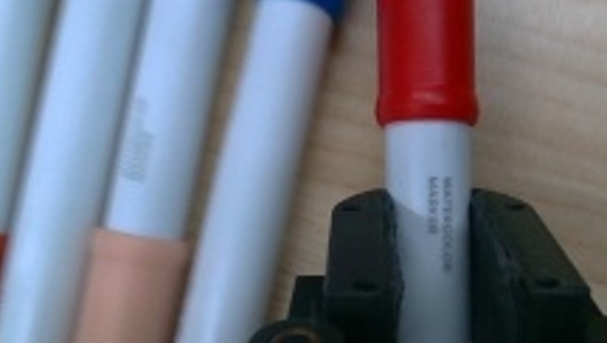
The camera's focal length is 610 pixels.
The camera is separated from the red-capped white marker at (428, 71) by 3 inches.
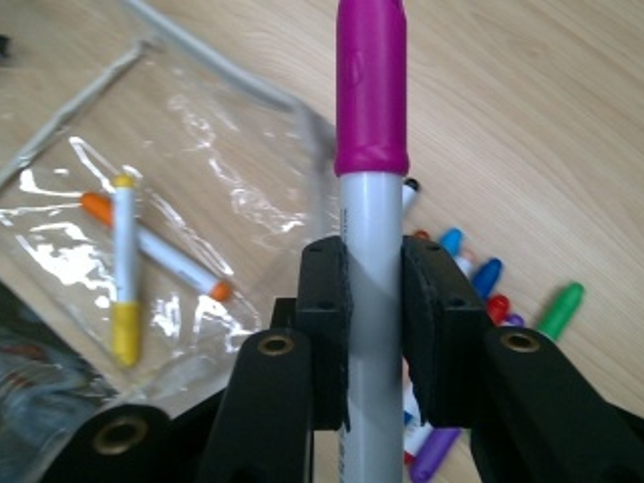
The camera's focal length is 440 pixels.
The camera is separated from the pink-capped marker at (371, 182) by 4 inches.
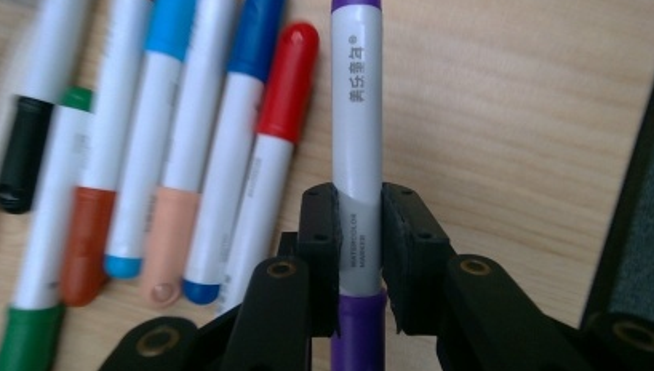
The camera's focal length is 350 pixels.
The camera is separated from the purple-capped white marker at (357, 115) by 4 inches.
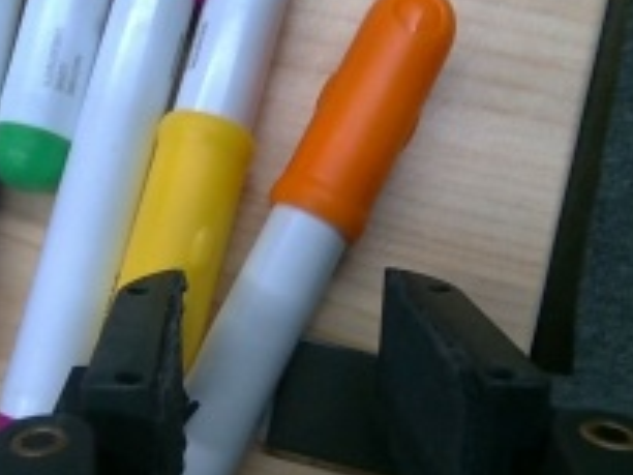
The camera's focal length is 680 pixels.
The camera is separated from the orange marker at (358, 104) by 5 inches.
